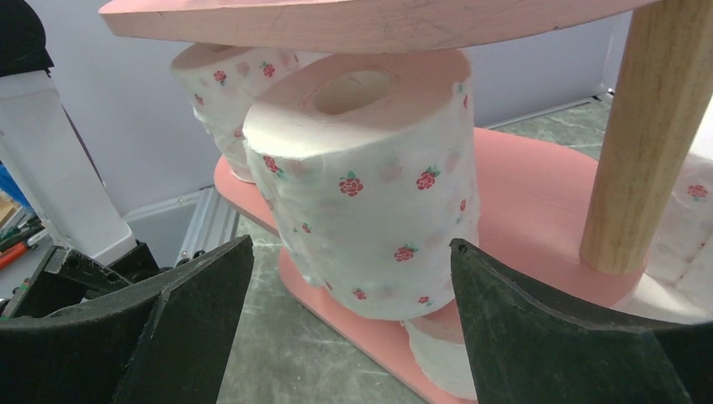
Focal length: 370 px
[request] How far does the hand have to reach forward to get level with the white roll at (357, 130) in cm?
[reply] 3.0 cm along the approach axis.
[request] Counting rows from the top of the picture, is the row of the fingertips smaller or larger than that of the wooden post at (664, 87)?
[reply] The row number is larger for the fingertips.
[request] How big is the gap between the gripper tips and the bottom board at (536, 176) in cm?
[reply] approx 17.9 cm
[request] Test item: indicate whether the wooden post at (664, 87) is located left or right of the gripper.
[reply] right
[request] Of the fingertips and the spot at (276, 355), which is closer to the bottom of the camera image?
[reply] The spot at (276, 355) is nearer the bottom of the camera image than the fingertips.
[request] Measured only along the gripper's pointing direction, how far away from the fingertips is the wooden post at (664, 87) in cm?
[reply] 3.1 cm or so.
